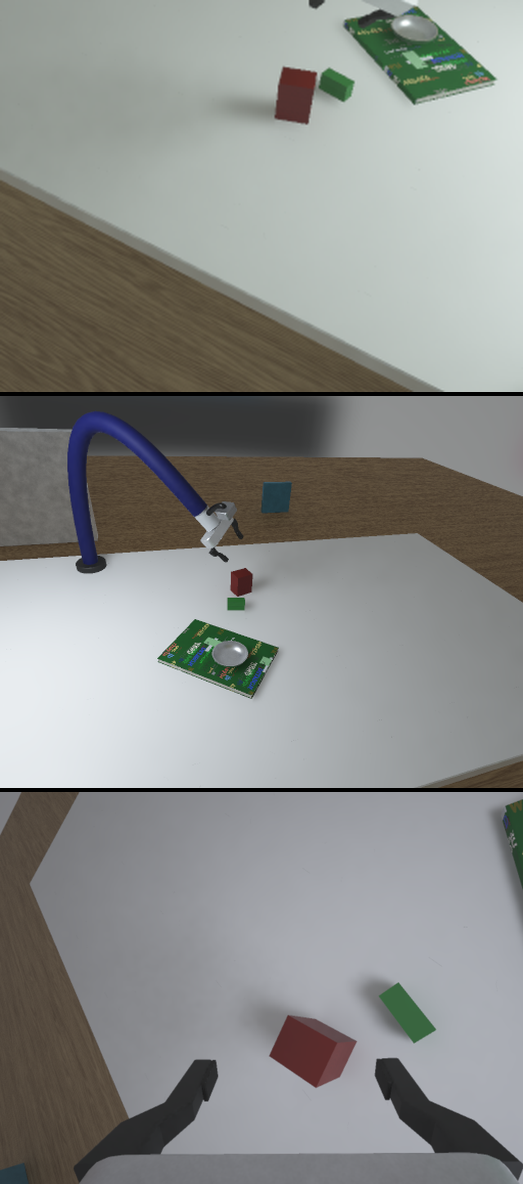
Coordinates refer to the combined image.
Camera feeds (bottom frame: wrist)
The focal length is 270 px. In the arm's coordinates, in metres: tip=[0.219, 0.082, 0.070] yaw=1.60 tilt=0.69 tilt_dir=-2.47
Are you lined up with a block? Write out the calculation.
Block: at (312, 1050)
Spot straight below the gripper: (367, 1050)
Gap right in the image: about -0.032 m
Gap up in the image: about 0.003 m
Image right, in the arm's axes = (cos(yaw), sin(yaw)) = (cos(1.60), sin(1.60)) = (-0.029, 1.000)
Image up, in the arm's axes = (-sin(yaw), cos(yaw)) = (-1.000, -0.029)
Move = gap right * image right + gap up * image up = -0.032 * (-0.029, 1.000) + 0.003 * (-1.000, -0.029) = (-0.002, -0.032) m
Goal = tip + move = (0.219, 0.082) + (-0.002, -0.032) = (0.217, 0.050) m
Length of the move = sqrt((-0.002)^2 + (-0.032)^2) = 0.032 m
Lined up (within 0.02 m)? 0.032 >= 0.02, so no
